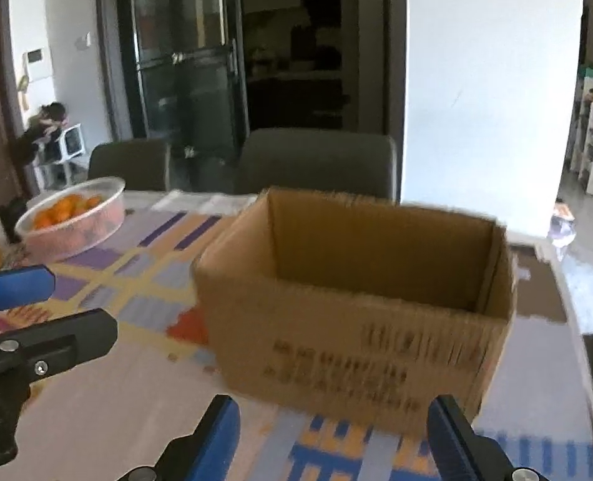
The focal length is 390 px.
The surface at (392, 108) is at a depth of 130.5 cm.
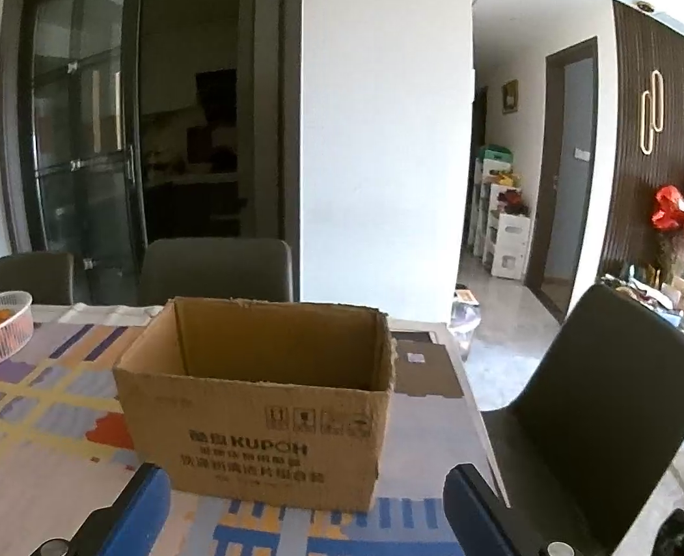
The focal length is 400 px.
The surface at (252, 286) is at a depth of 86.1 cm.
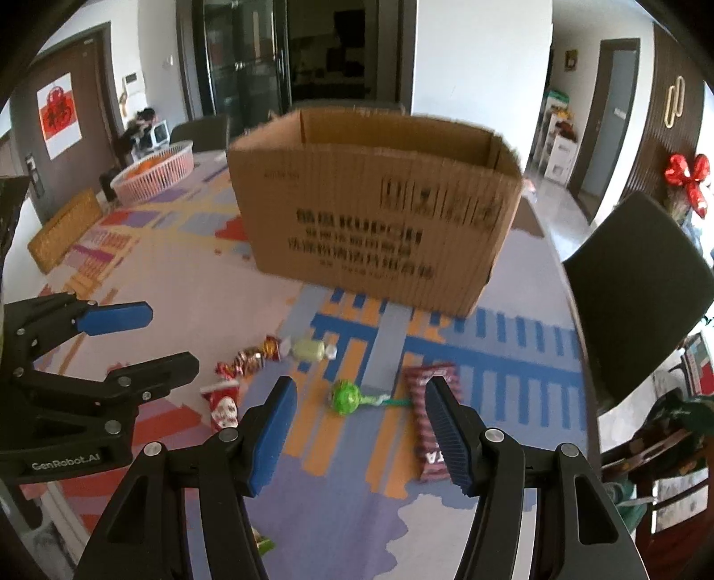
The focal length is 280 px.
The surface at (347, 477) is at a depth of 16.6 cm.
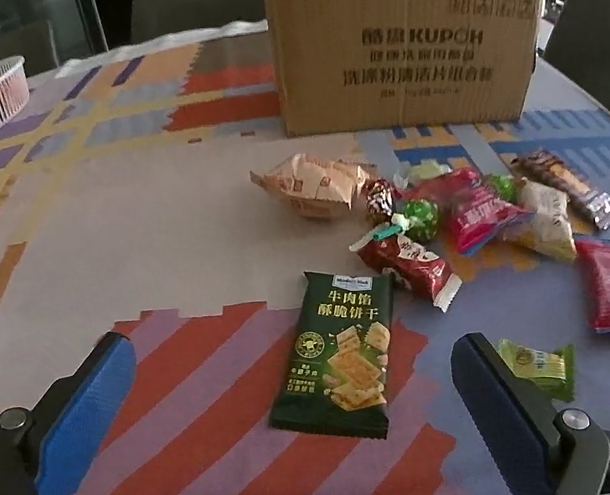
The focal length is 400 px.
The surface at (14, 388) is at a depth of 18.0 cm.
